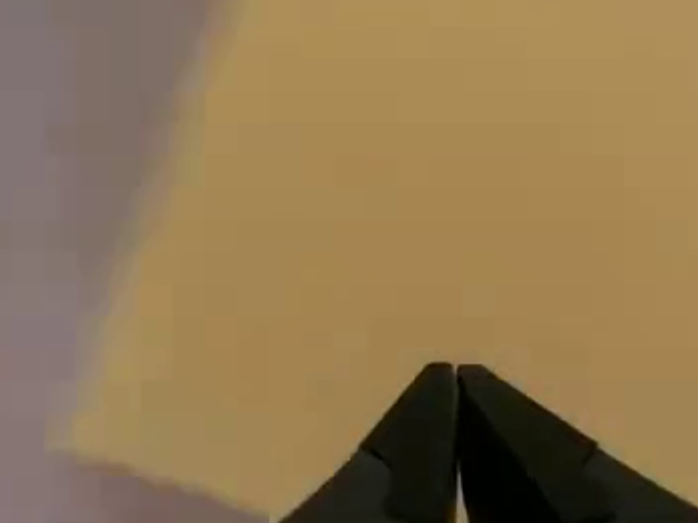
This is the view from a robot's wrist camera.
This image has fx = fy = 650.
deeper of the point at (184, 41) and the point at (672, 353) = the point at (184, 41)
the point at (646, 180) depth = 0.16 m
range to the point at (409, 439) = 0.07 m
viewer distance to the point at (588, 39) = 0.17 m
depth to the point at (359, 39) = 0.18 m
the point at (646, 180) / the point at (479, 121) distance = 0.04 m
